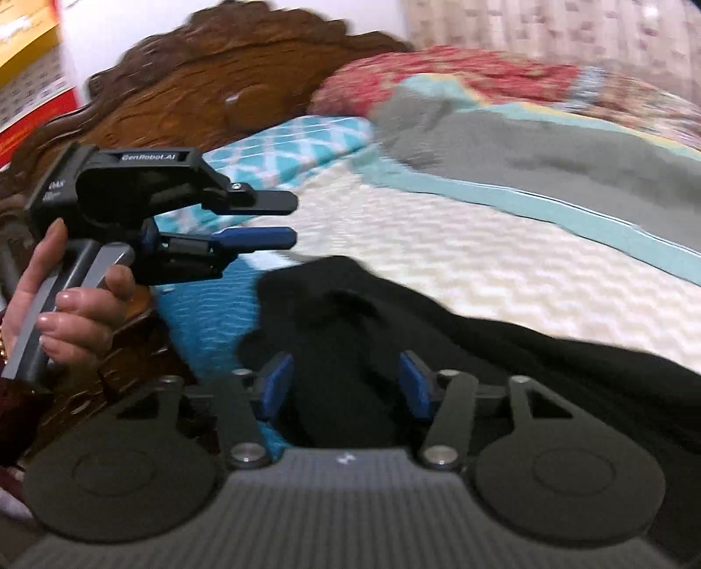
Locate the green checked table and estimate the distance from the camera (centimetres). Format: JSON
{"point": null, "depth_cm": null}

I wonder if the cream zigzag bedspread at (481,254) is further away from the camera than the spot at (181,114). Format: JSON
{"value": false}

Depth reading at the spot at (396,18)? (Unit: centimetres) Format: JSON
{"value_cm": 106.7}

